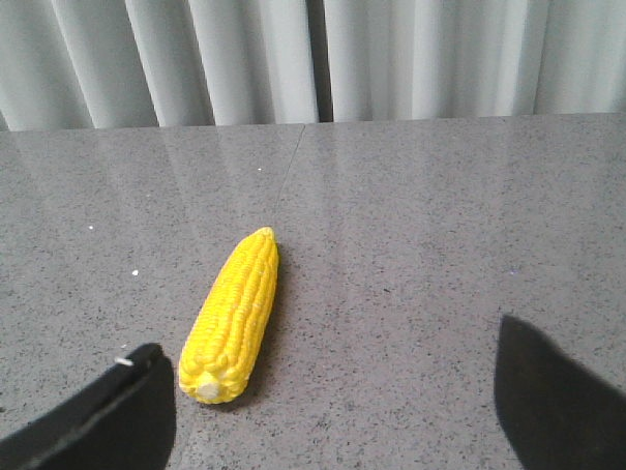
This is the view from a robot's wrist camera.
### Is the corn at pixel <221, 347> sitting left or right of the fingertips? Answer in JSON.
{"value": "left"}

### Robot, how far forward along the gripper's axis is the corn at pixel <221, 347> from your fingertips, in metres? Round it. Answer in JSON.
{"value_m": 0.18}

